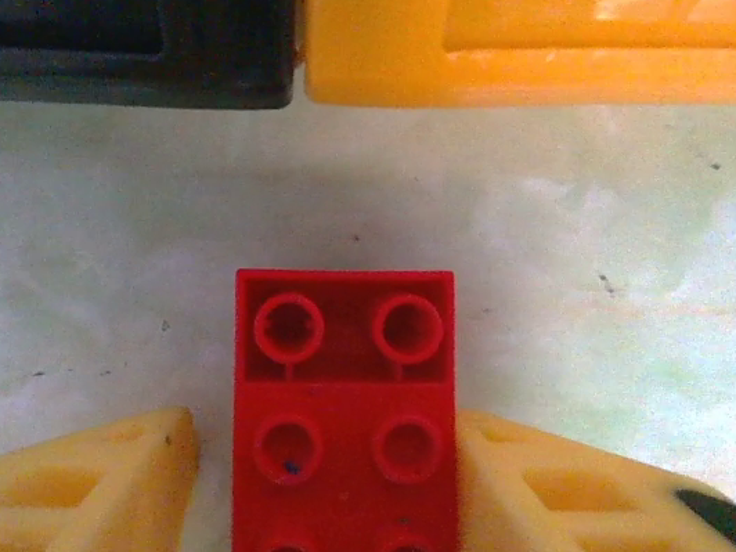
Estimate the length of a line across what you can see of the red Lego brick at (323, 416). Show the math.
Real span ≈ 3.0 cm
Edges: (234, 416), (453, 416)
Apparent span = 453 - 234 = 219 px
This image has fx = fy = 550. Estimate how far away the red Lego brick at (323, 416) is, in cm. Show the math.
Depth = focal length · real span / apparent span = 550 · 3.0 / 219 = 7.5 cm
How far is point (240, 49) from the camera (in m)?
0.063
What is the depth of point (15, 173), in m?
0.096
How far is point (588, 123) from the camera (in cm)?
9.9
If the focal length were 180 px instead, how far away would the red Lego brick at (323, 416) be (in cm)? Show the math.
Depth = focal length · real span / apparent span = 180 · 3.0 / 219 = 2.5 cm
